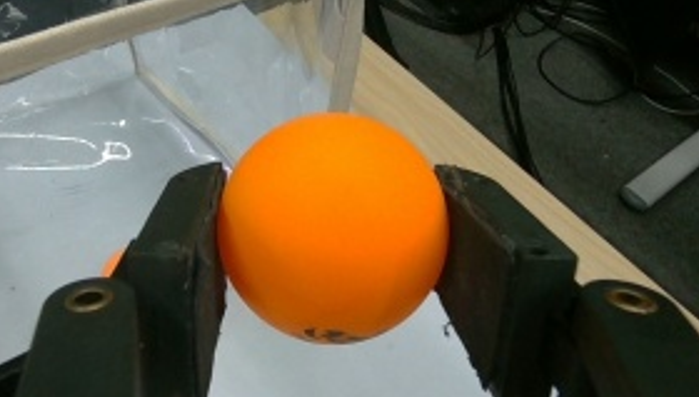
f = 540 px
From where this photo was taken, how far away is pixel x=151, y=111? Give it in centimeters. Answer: 39.6 cm from the camera.
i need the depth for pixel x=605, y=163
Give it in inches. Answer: The depth is 55.9 in.
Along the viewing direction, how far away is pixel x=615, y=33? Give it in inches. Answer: It's about 69.0 in away.
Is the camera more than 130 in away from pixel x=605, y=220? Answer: Nope.
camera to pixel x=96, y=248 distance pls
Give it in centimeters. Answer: Depth: 32.6 cm.
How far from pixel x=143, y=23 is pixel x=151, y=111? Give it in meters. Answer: roughly 0.260 m
